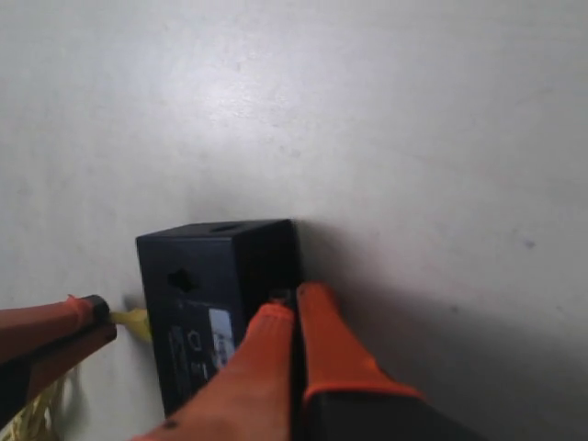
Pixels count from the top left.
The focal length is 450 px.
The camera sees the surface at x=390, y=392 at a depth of 7.1 cm.
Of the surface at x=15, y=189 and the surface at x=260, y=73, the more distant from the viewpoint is the surface at x=15, y=189.
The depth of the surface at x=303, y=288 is 11.8 cm.
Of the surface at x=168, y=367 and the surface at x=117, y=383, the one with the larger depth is the surface at x=117, y=383.
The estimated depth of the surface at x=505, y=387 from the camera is 9.8 cm.
